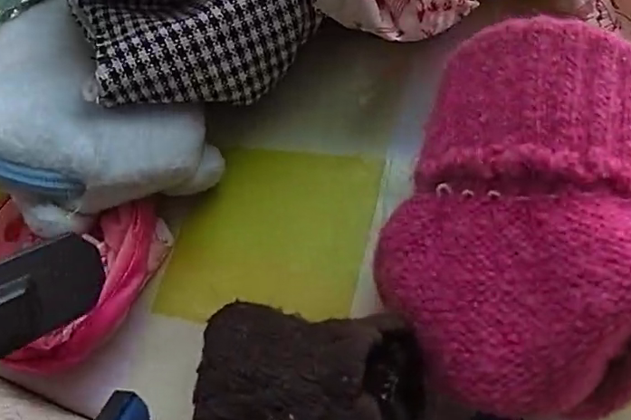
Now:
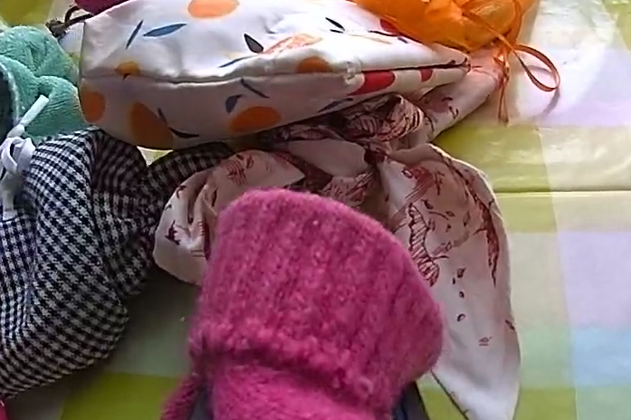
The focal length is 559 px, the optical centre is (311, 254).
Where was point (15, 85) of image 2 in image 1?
out of view
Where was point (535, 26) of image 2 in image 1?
out of view
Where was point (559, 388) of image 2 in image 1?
out of view
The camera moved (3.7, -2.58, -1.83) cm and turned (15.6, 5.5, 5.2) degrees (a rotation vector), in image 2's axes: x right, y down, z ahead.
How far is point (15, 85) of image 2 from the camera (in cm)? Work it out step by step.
Same point in image 1: out of view, so can't triangulate
Depth by eye ≈ 20.8 cm
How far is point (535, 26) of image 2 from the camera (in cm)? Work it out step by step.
Same point in image 1: out of view, so can't triangulate
Depth by eye ≈ 25.0 cm
